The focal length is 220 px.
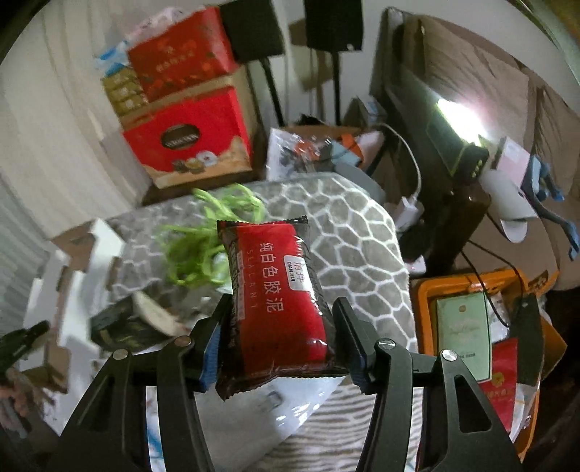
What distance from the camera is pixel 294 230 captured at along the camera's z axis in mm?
128

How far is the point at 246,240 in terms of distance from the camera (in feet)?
0.388

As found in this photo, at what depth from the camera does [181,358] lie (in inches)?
2.54

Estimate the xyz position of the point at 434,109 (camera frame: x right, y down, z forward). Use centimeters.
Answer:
(29.3, -25.7, 30.6)

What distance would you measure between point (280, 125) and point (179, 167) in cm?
41.5

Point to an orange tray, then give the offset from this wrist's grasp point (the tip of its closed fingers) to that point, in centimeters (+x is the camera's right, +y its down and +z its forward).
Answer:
(428,294), offset (19.4, 3.7, 12.2)

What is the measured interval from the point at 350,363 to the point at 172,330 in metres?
0.164

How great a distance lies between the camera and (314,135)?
611 millimetres

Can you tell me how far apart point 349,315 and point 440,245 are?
37.1 cm

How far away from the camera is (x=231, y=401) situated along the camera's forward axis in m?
0.140

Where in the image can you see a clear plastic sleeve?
[301, 403]

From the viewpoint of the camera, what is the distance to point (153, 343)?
164mm

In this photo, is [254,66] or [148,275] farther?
[254,66]

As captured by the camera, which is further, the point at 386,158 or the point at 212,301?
the point at 386,158

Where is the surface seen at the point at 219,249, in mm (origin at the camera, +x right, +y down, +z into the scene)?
(-62, 9, 207)

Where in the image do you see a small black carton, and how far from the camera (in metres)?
[120, 331], 0.137 metres

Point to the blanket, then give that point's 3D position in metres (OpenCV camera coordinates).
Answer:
(344, 235), at (0.063, -0.005, 0.233)

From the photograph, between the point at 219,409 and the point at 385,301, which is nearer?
the point at 219,409

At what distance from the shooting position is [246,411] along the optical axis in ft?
0.437

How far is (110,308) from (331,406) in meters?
0.202

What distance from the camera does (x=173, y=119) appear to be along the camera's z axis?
447mm
